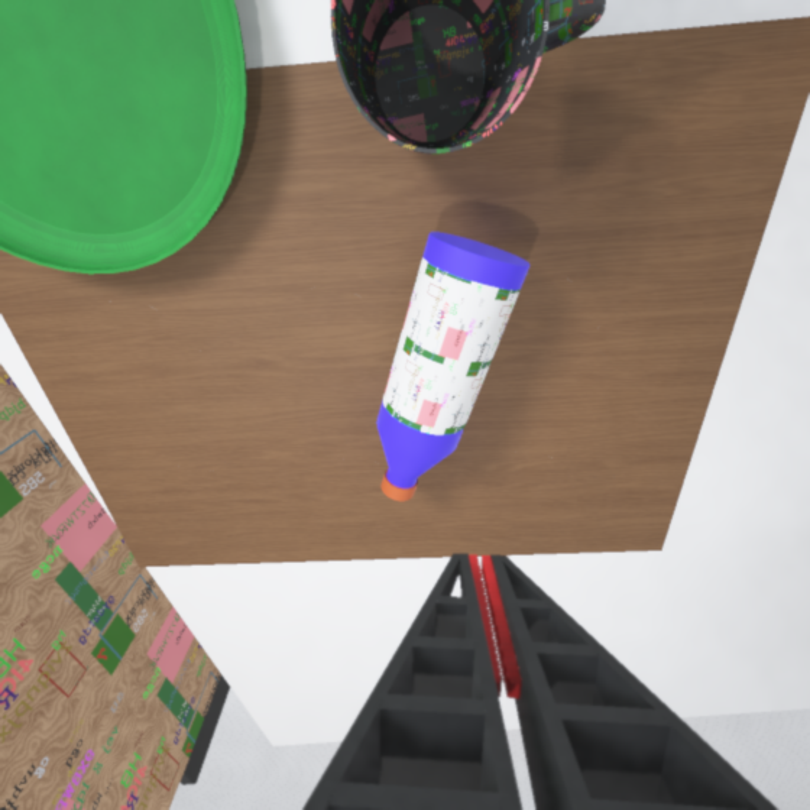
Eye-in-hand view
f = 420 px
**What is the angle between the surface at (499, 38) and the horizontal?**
around 84 deg

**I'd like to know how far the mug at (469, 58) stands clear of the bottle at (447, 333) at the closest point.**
around 45 mm

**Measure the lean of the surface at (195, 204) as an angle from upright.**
around 63 deg

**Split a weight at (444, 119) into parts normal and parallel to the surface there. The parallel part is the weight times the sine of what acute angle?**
around 0 deg

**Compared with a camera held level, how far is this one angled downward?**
around 61 deg

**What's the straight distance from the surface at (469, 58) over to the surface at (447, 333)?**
around 161 mm

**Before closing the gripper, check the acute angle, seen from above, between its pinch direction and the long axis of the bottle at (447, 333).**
around 75 deg

